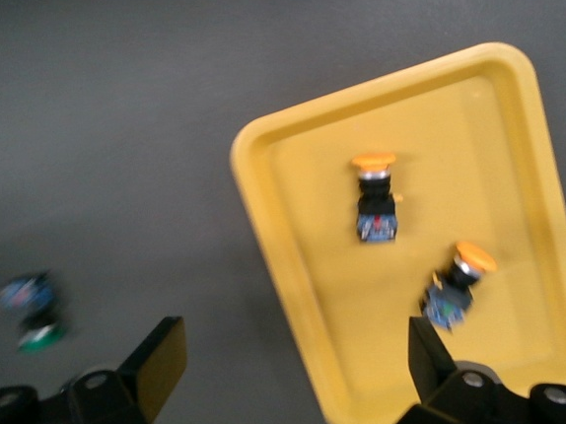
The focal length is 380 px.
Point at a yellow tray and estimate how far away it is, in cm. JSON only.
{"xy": [459, 115], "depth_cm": 34.2}
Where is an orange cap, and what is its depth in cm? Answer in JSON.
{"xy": [472, 253], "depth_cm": 34.8}
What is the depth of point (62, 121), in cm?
38.5
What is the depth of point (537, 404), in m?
0.09
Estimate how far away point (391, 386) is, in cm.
40.4
